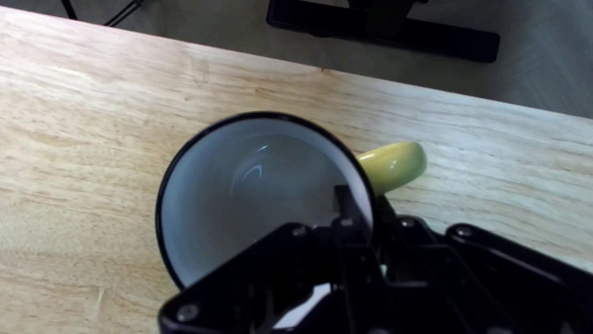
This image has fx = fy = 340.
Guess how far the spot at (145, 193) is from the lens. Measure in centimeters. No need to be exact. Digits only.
25
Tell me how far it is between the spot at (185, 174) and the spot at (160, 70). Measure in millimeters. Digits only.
126
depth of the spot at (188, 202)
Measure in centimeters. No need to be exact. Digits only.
17
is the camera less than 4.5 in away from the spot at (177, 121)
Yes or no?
No.
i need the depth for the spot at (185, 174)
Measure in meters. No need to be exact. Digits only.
0.16
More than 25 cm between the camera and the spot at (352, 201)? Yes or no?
No.
